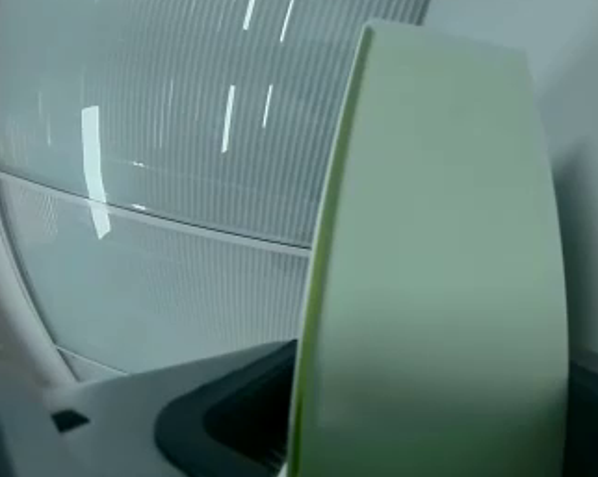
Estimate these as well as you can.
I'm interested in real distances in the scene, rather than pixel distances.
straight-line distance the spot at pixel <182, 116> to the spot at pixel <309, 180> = 39 centimeters
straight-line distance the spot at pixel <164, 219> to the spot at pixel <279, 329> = 56 centimeters
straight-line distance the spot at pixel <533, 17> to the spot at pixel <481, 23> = 11 centimeters
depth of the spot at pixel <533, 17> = 11 centimeters
